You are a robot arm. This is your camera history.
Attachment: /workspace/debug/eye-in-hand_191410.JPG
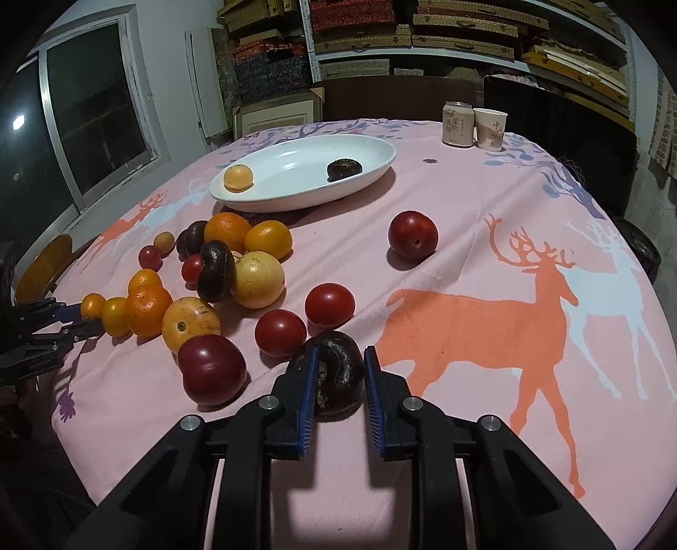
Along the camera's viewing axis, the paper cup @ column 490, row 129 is 0.37m out.
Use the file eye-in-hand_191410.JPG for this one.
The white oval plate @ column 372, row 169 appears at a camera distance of 0.25m.
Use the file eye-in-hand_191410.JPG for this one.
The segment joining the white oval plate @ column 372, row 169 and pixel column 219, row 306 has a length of 0.20m.
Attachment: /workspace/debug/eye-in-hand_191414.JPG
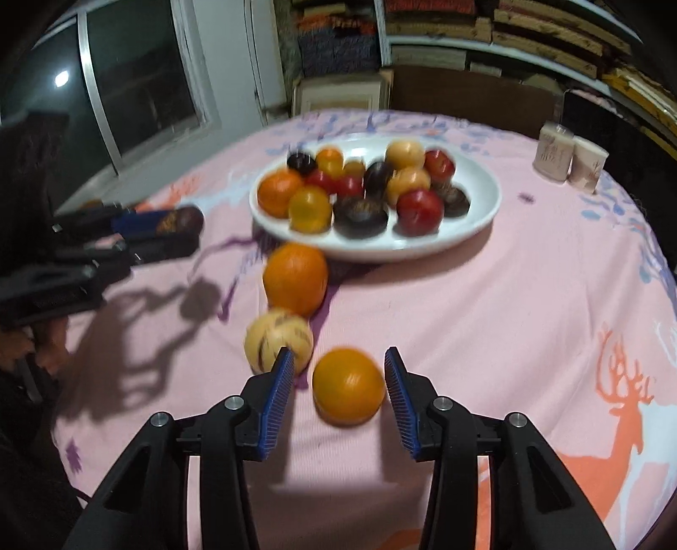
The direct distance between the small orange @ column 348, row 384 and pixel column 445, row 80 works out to 1.39m.
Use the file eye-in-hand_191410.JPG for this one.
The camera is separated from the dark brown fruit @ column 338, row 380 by 0.11m.
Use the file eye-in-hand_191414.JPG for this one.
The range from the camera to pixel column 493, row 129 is 0.44m.
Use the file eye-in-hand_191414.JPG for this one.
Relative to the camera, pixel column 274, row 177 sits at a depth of 0.22m.
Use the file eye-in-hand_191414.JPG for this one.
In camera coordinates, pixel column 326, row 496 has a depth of 0.10m.
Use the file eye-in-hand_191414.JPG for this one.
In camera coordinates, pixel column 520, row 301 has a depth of 0.16m.
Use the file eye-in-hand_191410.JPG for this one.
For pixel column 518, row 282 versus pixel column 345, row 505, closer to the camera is pixel column 345, row 505.
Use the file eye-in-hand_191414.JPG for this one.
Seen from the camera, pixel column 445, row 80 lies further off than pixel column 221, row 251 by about 0.64m.
